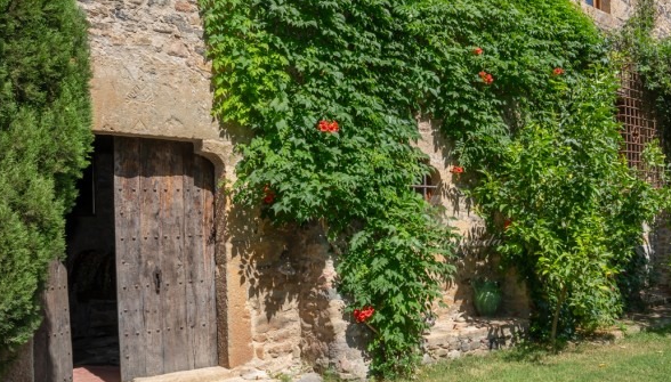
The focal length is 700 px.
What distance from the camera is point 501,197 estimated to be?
748cm

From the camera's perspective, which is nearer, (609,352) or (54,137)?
(54,137)

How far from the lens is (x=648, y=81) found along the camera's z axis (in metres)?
10.2

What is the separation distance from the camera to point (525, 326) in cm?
773

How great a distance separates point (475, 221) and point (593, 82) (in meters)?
2.20

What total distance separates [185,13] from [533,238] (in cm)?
394

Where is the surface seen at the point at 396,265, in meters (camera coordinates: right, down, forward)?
(0.55, 0.66, 6.18)

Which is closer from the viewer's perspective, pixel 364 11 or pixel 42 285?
pixel 42 285

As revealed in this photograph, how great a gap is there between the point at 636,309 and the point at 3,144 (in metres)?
8.32

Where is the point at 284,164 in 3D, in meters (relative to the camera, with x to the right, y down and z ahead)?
(-0.40, -0.21, 5.99)

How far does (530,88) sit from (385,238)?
314cm

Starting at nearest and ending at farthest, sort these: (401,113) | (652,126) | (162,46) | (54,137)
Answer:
(54,137) → (162,46) → (401,113) → (652,126)

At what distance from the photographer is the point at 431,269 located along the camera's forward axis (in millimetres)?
6421

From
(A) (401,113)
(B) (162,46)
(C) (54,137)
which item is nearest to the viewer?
(C) (54,137)

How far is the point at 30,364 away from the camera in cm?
519

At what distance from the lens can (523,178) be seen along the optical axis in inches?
287

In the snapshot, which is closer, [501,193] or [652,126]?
[501,193]

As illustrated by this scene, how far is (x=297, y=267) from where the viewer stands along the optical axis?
6470mm

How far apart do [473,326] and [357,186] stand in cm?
236

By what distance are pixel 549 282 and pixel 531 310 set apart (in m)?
0.82

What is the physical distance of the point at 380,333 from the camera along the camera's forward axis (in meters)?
6.15

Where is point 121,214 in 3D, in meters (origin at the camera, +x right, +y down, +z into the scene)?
(-1.67, 0.20, 5.88)

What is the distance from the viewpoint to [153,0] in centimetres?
581
